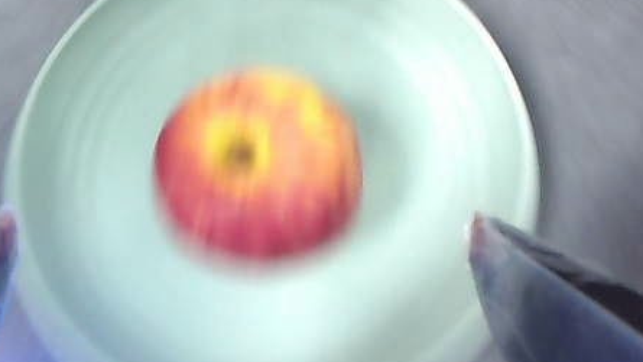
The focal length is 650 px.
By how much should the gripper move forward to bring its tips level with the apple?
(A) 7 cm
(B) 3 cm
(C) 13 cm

A

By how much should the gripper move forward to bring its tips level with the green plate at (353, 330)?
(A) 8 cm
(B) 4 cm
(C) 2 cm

A

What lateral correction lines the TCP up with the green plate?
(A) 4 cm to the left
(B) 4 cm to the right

B

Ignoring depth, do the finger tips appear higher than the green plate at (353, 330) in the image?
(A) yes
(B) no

A

